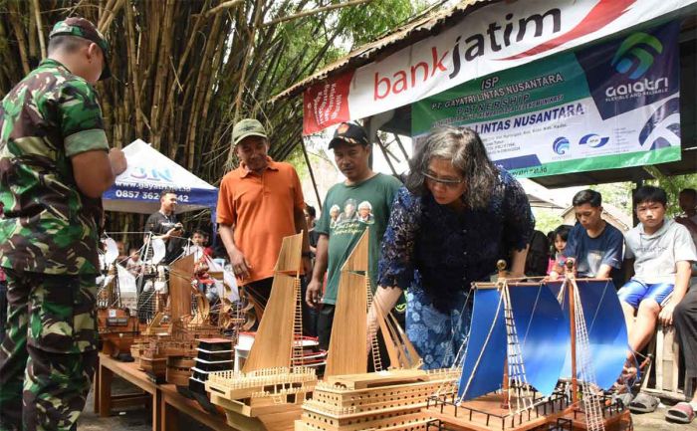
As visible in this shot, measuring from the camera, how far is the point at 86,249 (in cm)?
204

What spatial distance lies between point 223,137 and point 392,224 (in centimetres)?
731

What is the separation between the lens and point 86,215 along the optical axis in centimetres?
210

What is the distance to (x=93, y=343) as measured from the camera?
2.06m

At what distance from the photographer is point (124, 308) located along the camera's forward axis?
4.36 metres

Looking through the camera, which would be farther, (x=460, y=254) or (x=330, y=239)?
(x=330, y=239)

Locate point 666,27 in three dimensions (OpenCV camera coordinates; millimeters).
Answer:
(2228, -1318, 3932)

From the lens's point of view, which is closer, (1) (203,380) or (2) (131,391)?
(1) (203,380)

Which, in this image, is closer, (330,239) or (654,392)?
(330,239)

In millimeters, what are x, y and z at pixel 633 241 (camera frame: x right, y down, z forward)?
(2195, 199, 4320)

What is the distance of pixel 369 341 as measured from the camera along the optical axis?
79.9 inches

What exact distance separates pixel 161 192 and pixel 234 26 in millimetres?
2799

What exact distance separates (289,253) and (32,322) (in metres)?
0.94

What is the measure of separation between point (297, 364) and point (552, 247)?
241 inches

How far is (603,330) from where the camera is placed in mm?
1659

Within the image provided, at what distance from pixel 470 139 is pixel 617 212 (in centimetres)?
1534

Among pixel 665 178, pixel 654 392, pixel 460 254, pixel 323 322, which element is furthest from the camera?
pixel 665 178

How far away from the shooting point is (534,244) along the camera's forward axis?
6449 mm

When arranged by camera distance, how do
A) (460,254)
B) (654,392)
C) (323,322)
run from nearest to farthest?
(460,254) < (323,322) < (654,392)

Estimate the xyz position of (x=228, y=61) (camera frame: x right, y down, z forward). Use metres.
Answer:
(-1.81, -2.33, 8.49)

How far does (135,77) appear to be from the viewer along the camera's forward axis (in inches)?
299

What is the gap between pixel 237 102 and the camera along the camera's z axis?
7953 mm

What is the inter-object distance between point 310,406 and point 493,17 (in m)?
3.78
